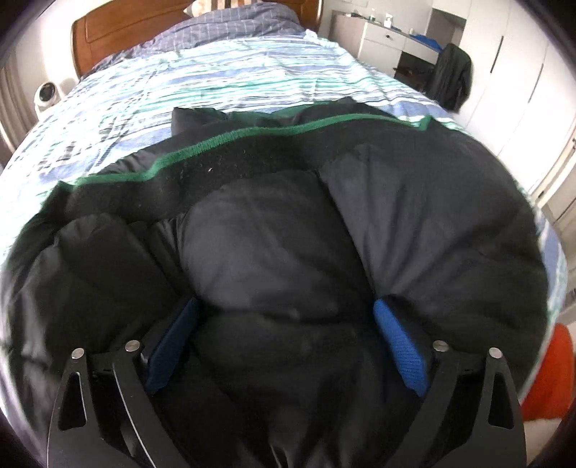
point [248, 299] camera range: 4.0 inches
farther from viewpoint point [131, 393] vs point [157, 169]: point [157, 169]
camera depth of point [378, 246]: 4.4 inches
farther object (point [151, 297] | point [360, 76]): point [360, 76]
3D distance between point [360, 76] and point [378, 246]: 21.5 inches
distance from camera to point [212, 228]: 4.5 inches
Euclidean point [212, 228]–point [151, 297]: 2.0 inches
